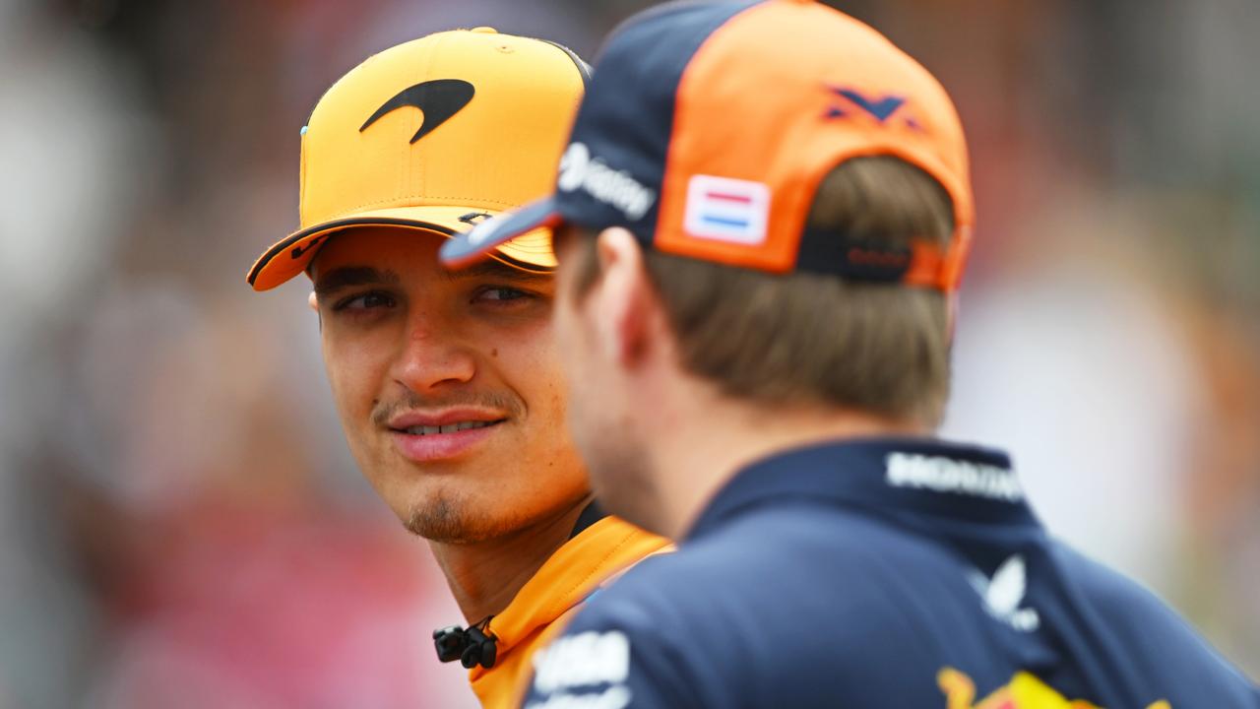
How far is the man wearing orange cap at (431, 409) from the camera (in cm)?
800.8
